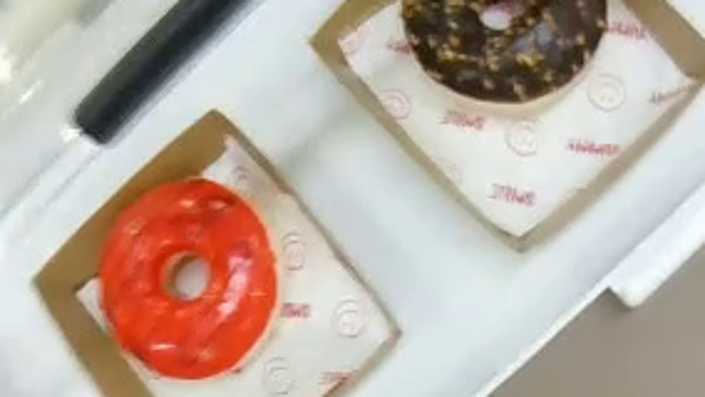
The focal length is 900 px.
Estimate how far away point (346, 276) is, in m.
0.416
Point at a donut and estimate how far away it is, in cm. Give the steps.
Location: (187, 336)
Edges: (178, 183), (196, 378)
Size in the image = √((196 - 178)² + (378 - 183)²) = 196 px
Real size ≈ 9.2 cm
Depth = focal length · real size / size in the image = 900 · 9.2 / 196 = 42.2 cm
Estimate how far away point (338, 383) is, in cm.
41.0
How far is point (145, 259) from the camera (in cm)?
41.5
